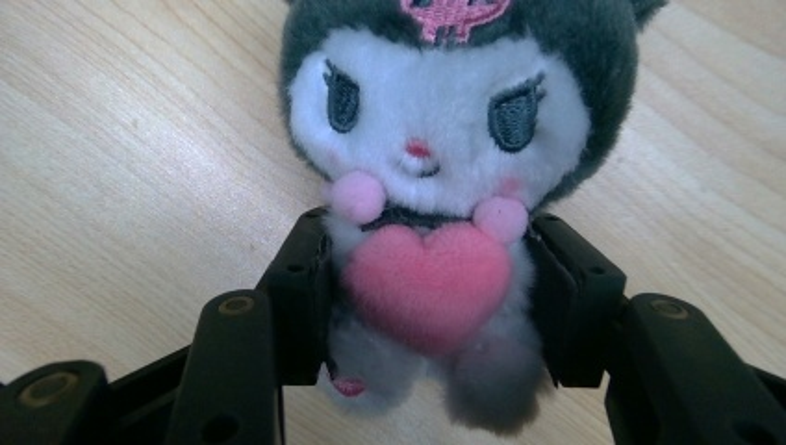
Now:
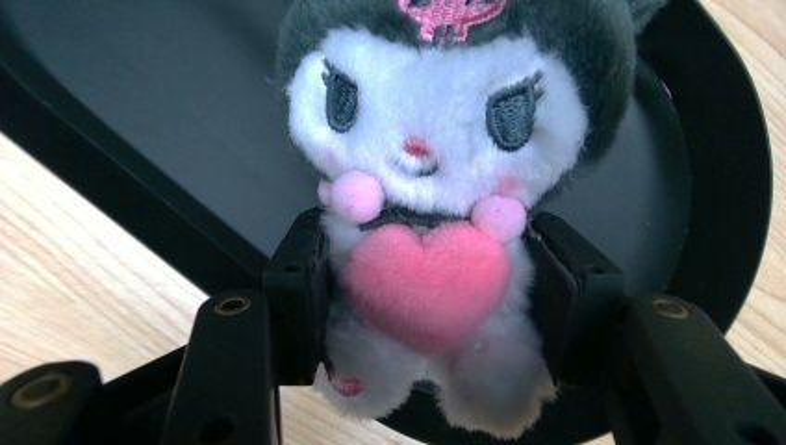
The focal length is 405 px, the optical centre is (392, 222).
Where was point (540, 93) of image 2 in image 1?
moved
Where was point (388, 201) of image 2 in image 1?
moved
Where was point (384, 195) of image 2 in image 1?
moved
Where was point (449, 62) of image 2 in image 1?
moved
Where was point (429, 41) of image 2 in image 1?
moved
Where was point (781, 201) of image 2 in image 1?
out of view
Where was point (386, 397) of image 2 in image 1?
moved
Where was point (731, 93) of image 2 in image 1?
out of view
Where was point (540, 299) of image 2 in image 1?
on the gripper
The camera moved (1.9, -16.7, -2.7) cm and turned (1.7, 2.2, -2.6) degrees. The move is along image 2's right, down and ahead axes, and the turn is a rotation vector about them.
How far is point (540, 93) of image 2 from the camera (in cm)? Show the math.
In image 1: it moved, so can't triangulate
Estimated depth ≈ 5.7 cm
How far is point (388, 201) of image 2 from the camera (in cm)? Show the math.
In image 1: it moved, so can't triangulate
Estimated depth ≈ 6.6 cm
